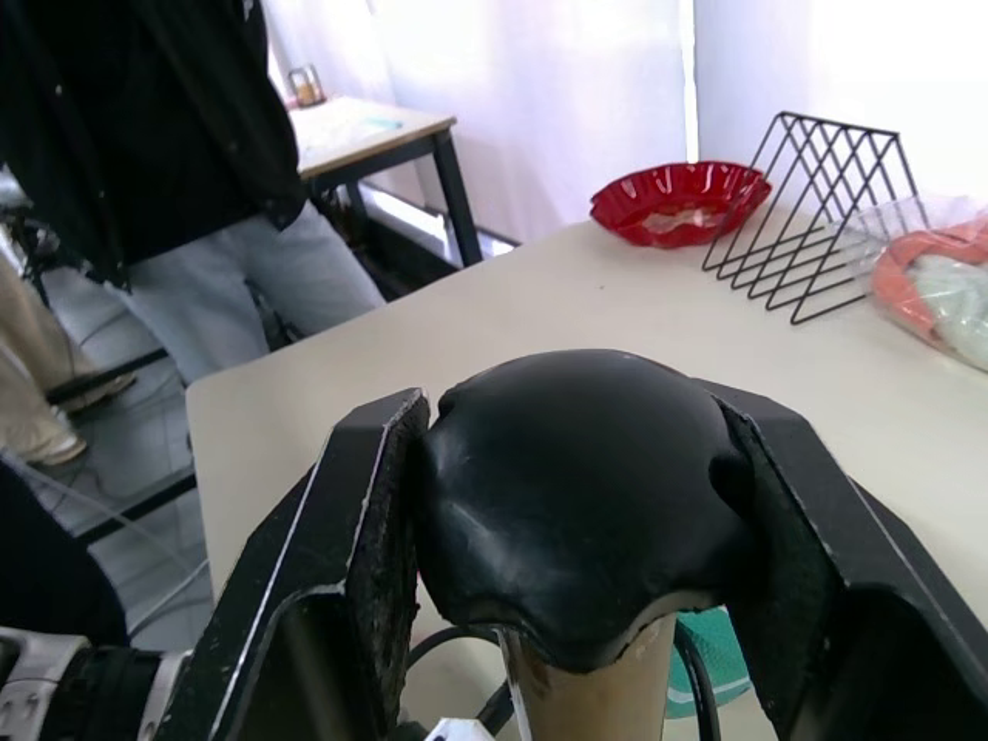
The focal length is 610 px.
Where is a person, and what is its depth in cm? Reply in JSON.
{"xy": [170, 155], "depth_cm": 89.5}
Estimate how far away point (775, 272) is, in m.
0.648
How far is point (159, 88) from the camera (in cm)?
86.4
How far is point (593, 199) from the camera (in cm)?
88.2
